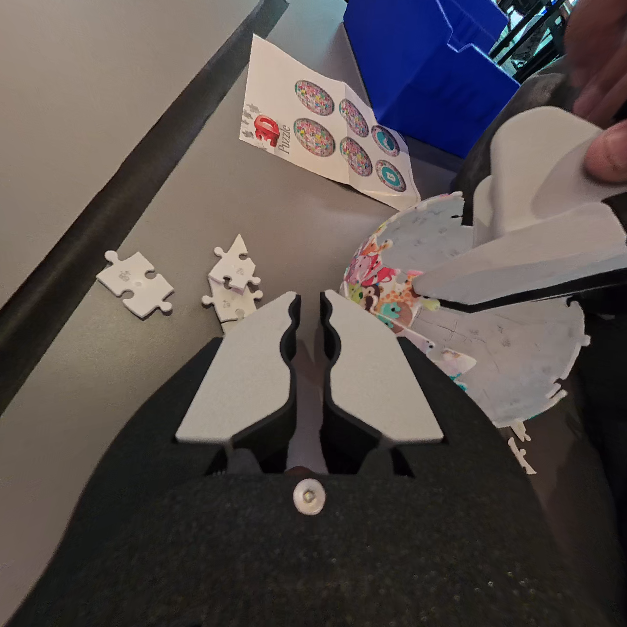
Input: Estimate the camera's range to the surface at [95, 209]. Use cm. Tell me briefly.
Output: Along the camera's viewing axis, the surface at [95, 209] is 14.8cm out.
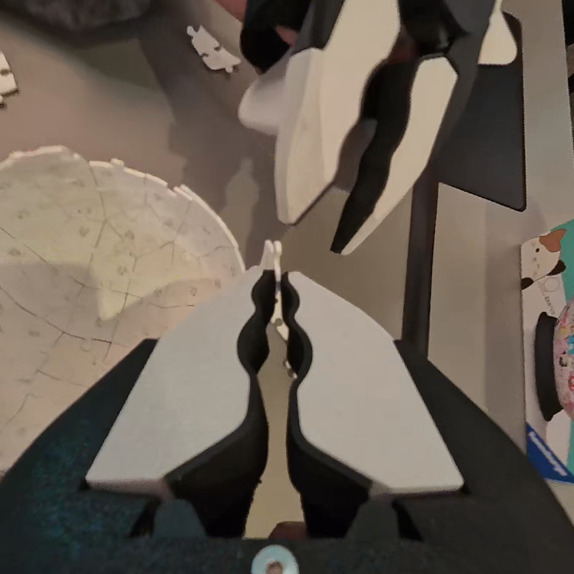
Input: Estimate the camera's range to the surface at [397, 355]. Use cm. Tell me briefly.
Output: Along the camera's viewing axis, the surface at [397, 355] is 9.0cm out.
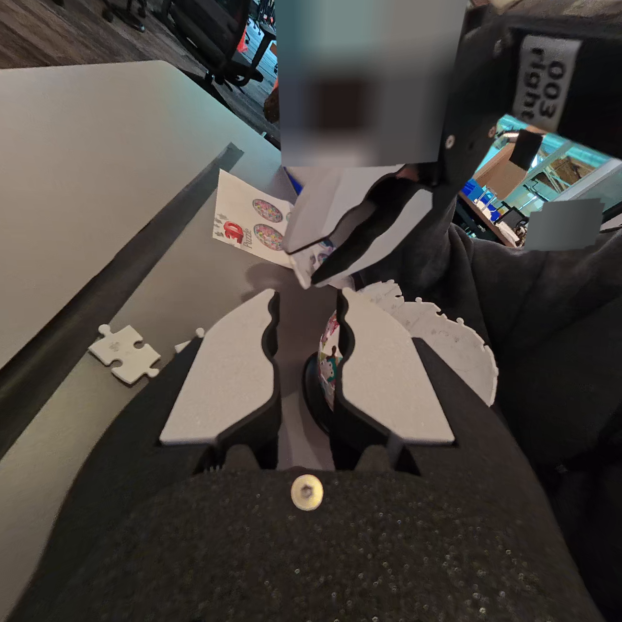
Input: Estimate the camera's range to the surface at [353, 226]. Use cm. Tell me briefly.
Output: Along the camera's viewing axis, the surface at [353, 226] is 17.1cm out.
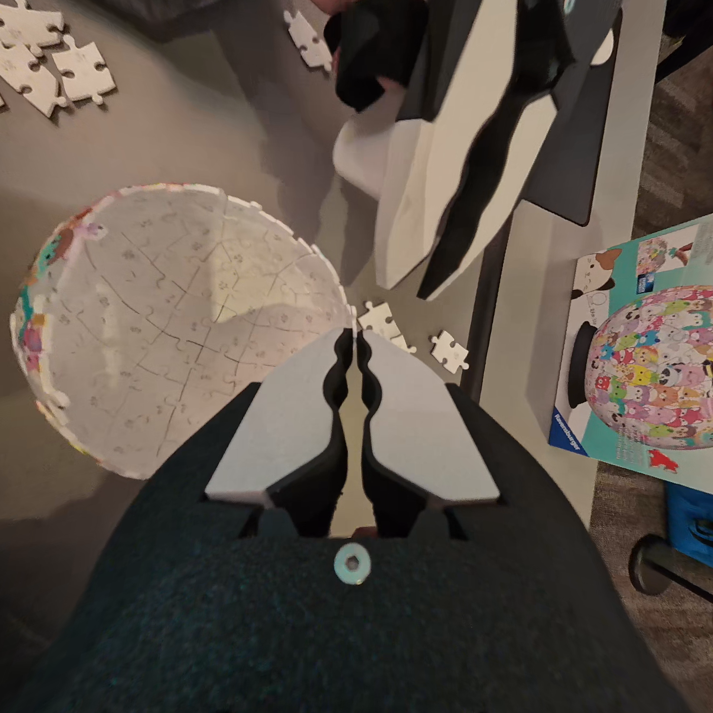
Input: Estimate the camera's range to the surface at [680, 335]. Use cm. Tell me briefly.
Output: Along the camera's viewing axis, the surface at [680, 335] is 21.5cm out.
